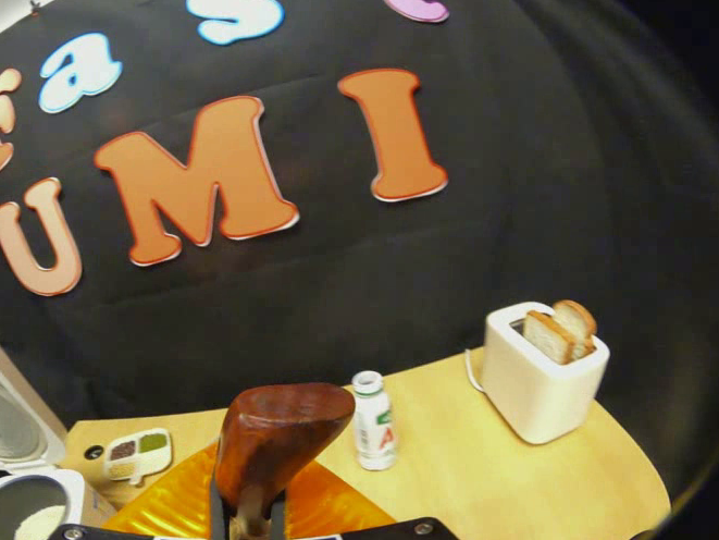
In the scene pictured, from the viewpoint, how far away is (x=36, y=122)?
45.4 cm

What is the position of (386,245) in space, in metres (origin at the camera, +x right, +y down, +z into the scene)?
(0.056, -0.055, 0.703)

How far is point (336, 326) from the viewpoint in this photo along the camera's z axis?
28.83 inches

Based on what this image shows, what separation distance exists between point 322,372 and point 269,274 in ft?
0.934

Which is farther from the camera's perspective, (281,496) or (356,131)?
(356,131)

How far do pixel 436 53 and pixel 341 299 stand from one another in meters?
0.648

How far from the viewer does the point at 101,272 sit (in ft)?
1.954

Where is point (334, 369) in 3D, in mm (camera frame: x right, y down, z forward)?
(-48, 253, 762)

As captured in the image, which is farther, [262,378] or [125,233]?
[262,378]

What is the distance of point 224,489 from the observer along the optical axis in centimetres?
8.0

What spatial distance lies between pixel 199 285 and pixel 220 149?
315 millimetres

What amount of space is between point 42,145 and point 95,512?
812mm

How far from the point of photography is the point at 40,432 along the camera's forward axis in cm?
24.6

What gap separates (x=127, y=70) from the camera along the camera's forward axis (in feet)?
1.599

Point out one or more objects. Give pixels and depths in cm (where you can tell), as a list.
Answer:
- small bottle [375, 421]: 41.0 cm
- table [521, 511]
- wooden spoon [265, 445]: 7.1 cm

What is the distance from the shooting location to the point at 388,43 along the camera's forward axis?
59.1 centimetres

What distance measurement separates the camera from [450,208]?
0.707 m

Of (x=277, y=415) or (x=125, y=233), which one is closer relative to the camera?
(x=277, y=415)
